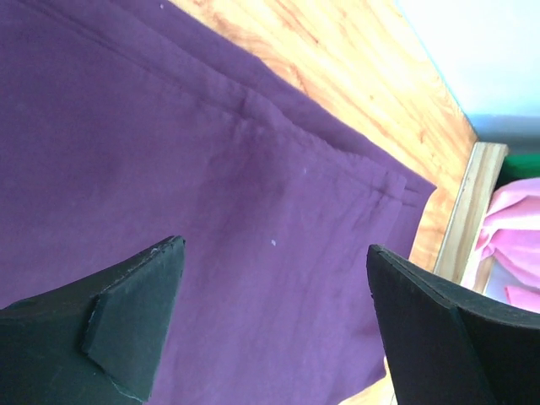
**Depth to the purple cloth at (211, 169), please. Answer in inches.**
8.0 inches

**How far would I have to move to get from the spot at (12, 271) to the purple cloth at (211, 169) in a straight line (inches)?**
4.4 inches

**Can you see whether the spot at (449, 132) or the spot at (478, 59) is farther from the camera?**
the spot at (449, 132)

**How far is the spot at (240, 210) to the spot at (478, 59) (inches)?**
15.9 inches

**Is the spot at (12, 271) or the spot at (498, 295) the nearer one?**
the spot at (12, 271)

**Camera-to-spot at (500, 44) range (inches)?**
14.9 inches

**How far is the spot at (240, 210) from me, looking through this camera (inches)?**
8.2 inches

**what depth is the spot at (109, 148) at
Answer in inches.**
7.0 inches

